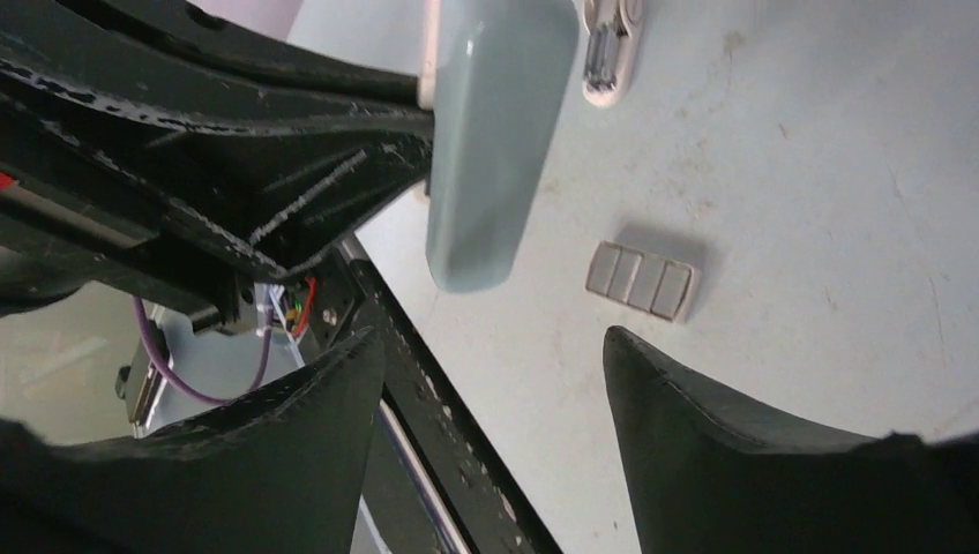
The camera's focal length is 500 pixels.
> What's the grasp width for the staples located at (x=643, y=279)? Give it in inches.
approx. 1.1 in
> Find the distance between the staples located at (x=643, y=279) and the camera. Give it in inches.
approx. 10.0 in
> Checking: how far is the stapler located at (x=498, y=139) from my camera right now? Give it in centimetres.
approx. 12.3 cm
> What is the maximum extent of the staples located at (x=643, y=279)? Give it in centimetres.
approx. 5.7 cm
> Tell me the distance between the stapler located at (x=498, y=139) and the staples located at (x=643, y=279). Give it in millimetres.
approx. 156 mm
